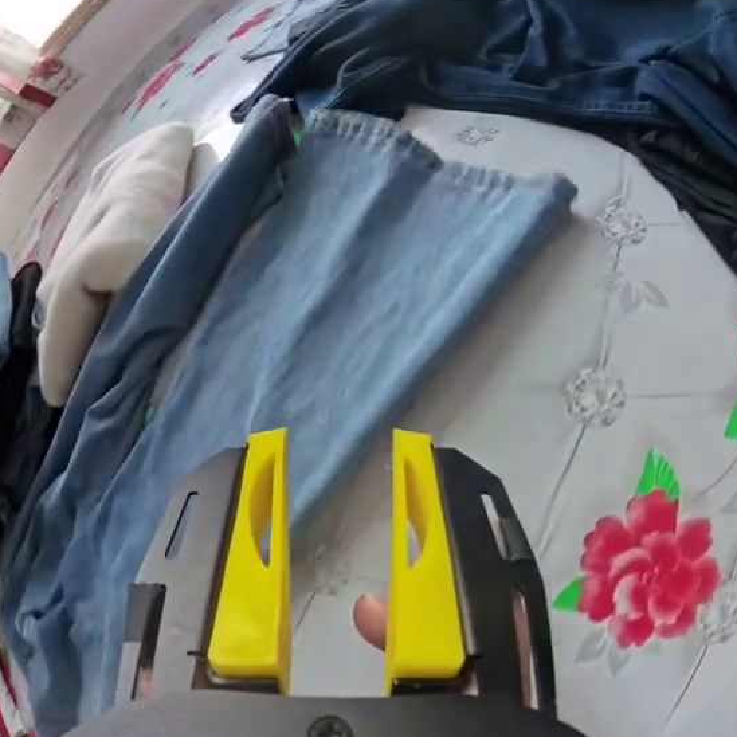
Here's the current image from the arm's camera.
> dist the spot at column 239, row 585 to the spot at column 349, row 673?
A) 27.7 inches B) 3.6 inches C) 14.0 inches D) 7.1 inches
D) 7.1 inches
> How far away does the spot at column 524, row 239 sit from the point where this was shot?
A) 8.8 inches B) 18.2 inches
A) 8.8 inches
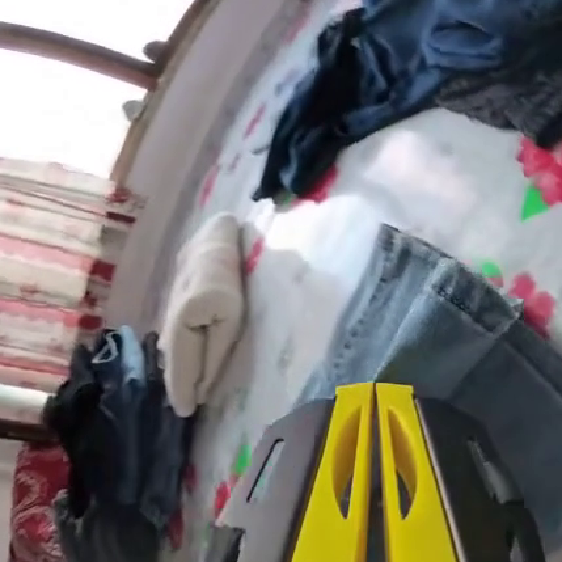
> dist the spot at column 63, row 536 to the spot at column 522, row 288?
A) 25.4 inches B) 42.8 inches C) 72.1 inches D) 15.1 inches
B) 42.8 inches
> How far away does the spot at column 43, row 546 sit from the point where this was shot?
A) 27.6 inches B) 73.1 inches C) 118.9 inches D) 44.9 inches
D) 44.9 inches
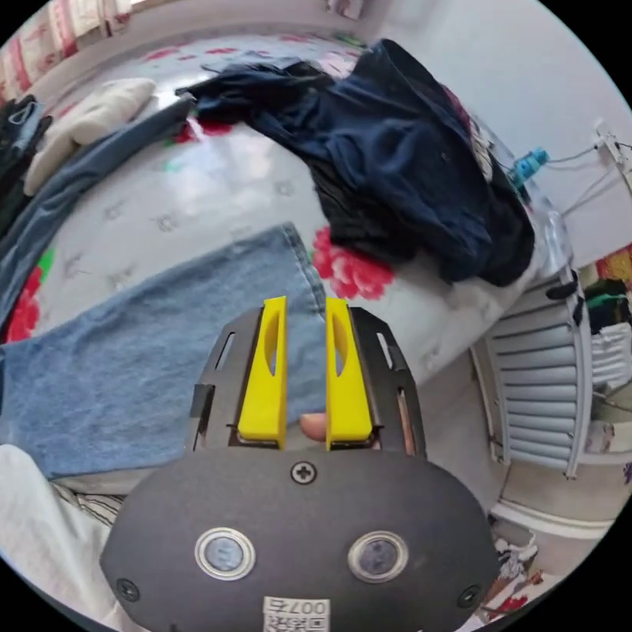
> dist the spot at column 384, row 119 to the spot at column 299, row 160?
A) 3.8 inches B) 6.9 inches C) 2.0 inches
B) 6.9 inches
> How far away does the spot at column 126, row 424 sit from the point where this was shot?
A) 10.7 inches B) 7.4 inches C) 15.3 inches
B) 7.4 inches
